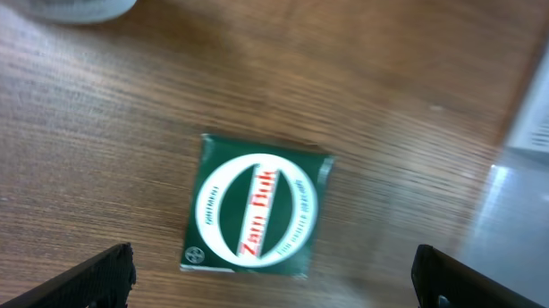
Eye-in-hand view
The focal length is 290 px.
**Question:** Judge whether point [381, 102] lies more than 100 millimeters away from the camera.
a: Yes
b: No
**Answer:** a: Yes

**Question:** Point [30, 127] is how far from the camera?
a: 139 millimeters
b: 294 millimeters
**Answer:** a: 139 millimeters

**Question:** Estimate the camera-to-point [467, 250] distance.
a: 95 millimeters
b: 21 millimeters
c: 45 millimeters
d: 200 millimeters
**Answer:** d: 200 millimeters

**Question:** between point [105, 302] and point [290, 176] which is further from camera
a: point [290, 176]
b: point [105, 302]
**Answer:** a: point [290, 176]

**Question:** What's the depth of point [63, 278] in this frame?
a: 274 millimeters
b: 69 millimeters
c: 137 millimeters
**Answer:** b: 69 millimeters

